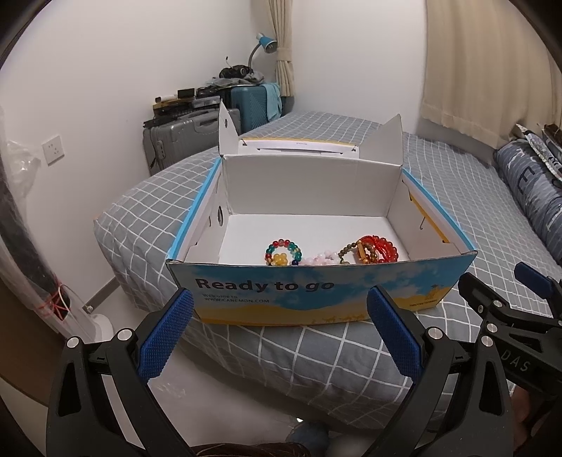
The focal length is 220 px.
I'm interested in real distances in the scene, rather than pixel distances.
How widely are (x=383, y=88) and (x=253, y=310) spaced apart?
137.5 centimetres

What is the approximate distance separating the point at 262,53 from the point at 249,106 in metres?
0.56

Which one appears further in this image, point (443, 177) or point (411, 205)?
point (443, 177)

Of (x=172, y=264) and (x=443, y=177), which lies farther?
(x=443, y=177)

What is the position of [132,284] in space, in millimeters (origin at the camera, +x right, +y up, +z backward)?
(-313, -114, -375)

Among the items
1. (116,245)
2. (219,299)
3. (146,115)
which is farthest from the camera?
(146,115)

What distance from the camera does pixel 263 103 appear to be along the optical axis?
1.08 metres

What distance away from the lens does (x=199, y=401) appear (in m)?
0.54

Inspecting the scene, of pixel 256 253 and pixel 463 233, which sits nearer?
pixel 463 233

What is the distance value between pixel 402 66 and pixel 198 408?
74.29 inches

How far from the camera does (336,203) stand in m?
0.40

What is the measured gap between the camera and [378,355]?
206mm

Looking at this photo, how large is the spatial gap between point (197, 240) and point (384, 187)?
0.34 metres

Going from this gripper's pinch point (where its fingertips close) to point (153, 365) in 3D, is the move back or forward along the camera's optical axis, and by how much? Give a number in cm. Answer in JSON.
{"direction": "back", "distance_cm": 6.9}

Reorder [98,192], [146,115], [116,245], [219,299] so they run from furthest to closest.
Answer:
[146,115], [98,192], [116,245], [219,299]

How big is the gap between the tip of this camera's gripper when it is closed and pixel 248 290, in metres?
0.07

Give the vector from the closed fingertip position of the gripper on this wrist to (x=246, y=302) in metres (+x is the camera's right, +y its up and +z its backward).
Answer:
(-0.032, -0.037, -0.075)

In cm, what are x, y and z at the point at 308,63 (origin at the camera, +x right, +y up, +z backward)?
(19.0, 108.4, -108.6)

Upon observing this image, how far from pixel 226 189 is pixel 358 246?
0.24 m

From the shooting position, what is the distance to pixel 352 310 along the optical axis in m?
0.23

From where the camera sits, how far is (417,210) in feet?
1.01

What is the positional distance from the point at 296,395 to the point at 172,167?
664 mm

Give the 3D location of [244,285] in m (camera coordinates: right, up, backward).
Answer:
(-0.030, -0.049, -0.185)

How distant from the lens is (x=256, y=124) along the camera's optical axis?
1.10m

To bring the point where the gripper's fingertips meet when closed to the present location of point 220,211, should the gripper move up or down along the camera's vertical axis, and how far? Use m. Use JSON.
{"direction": "up", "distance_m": 0.066}

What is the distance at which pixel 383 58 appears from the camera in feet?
2.81

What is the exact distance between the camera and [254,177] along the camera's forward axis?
0.36 m
